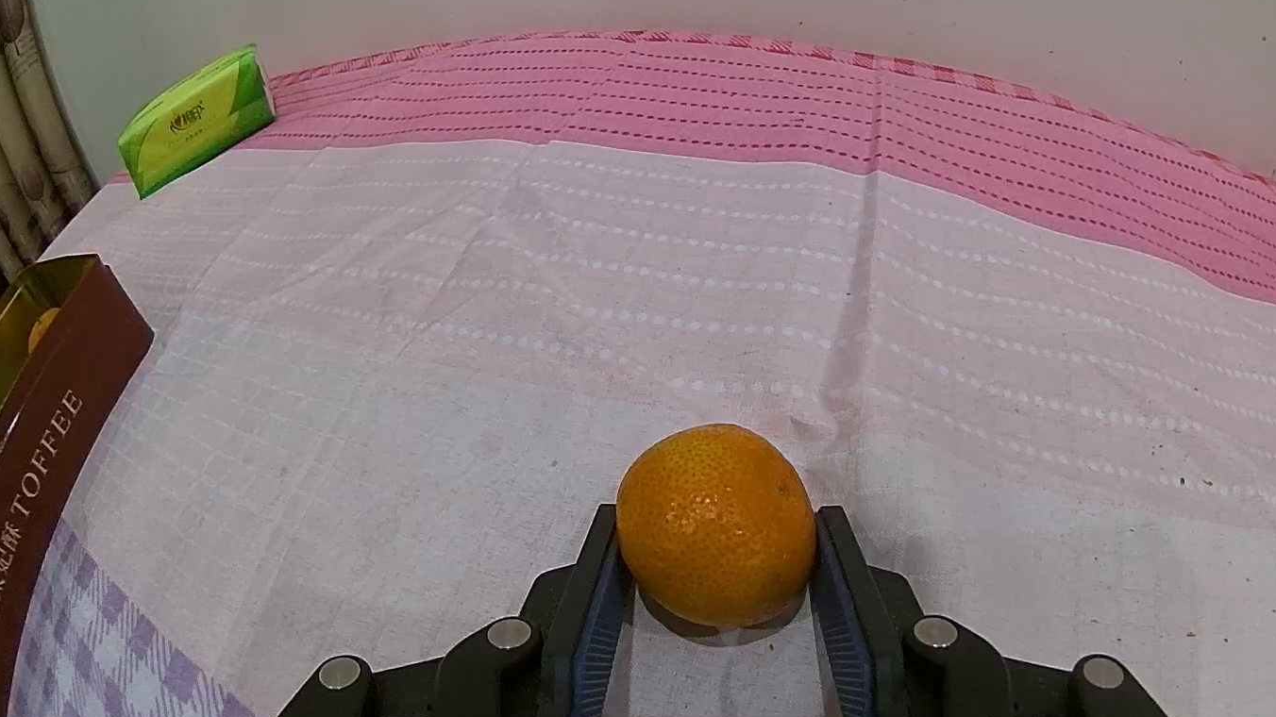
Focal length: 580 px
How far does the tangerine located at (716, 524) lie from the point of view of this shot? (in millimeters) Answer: 95
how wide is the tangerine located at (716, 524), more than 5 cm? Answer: no
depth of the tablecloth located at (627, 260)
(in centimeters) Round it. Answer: 19
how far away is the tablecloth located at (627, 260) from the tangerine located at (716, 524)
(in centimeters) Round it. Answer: 11
